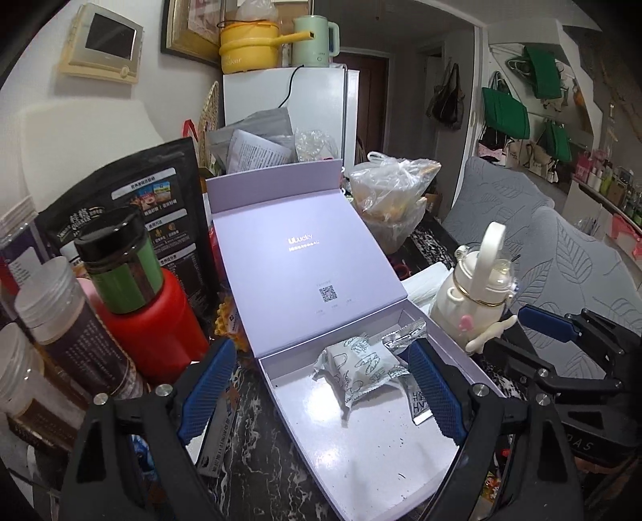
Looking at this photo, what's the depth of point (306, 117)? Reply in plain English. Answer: Along the camera's viewing axis, point (306, 117) is 78.9 centimeters out.
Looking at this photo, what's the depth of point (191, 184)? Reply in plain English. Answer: Along the camera's viewing axis, point (191, 184) is 26.4 centimeters out.
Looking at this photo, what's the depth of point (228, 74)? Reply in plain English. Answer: Along the camera's viewing axis, point (228, 74) is 64.1 centimeters out.
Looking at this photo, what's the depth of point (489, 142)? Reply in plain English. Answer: Along the camera's viewing axis, point (489, 142) is 134.1 centimeters out.
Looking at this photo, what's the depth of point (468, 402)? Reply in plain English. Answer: Along the camera's viewing axis, point (468, 402) is 6.3 centimeters out.
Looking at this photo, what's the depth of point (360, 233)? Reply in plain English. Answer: Along the camera's viewing axis, point (360, 233) is 37.5 centimeters out.
